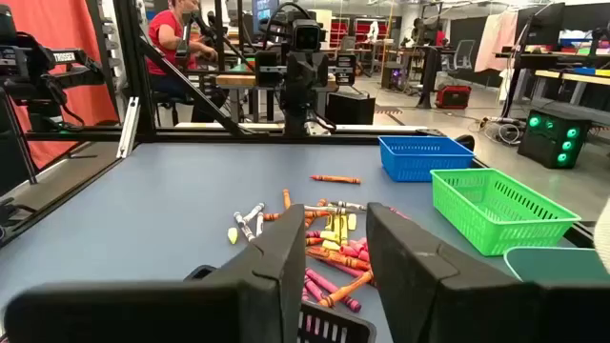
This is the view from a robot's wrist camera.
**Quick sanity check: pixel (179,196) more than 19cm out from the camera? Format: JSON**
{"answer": true}

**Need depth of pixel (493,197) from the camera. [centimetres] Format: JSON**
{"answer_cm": 47.6}

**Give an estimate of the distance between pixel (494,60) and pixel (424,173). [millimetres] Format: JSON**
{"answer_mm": 3800}

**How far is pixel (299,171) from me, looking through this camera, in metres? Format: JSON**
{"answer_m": 0.585}

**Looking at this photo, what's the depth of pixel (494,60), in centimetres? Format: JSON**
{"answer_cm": 354.3}

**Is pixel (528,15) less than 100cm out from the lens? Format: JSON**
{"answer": false}

